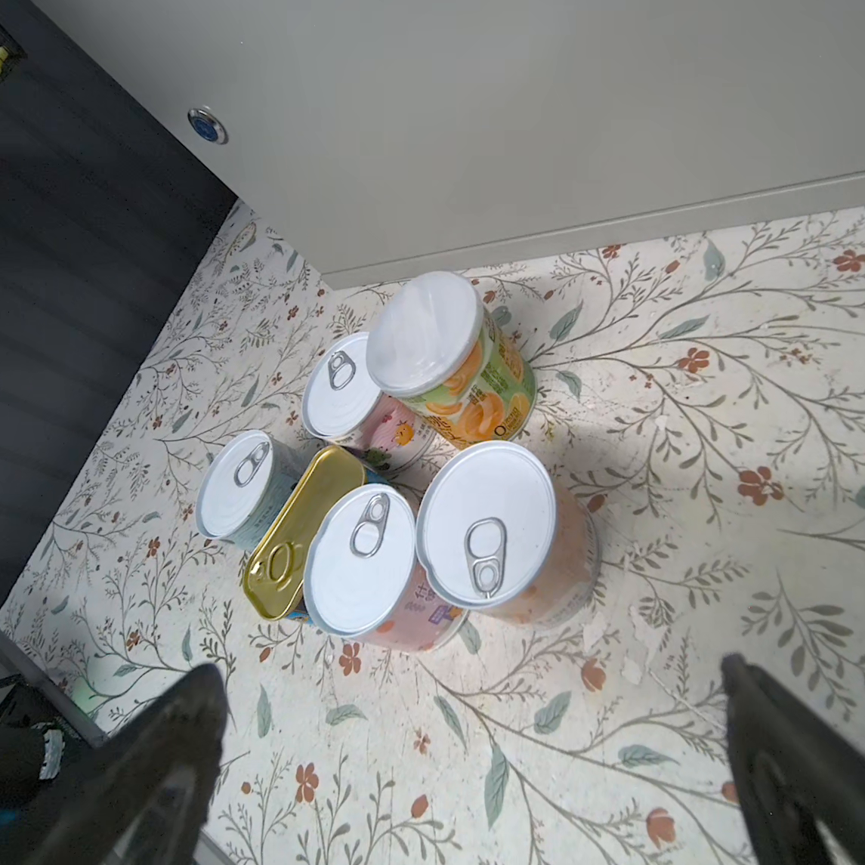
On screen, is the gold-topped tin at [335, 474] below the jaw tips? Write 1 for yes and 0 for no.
0
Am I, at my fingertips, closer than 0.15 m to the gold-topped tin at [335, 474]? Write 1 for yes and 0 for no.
0
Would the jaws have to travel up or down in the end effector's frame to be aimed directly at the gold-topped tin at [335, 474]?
down
